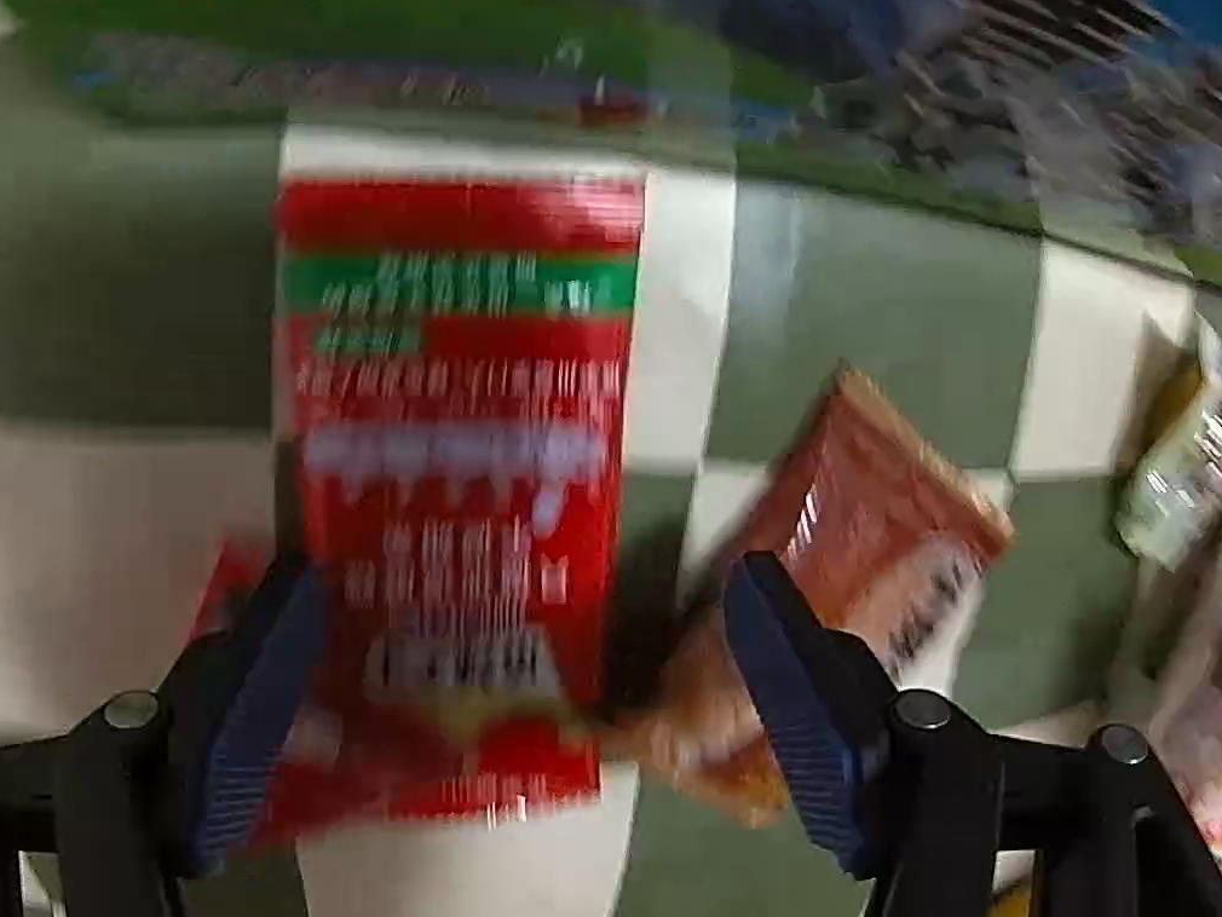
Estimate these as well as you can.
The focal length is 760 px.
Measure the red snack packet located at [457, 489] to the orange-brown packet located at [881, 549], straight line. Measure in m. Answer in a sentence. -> As the crow flies, the red snack packet located at [457, 489] to the orange-brown packet located at [881, 549] is 0.080 m.
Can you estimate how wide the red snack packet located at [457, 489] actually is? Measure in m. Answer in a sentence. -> A grasp on the red snack packet located at [457, 489] requires a jaw opening of about 0.052 m.
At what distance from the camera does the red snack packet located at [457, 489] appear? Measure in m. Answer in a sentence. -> The red snack packet located at [457, 489] is at a depth of 0.117 m.
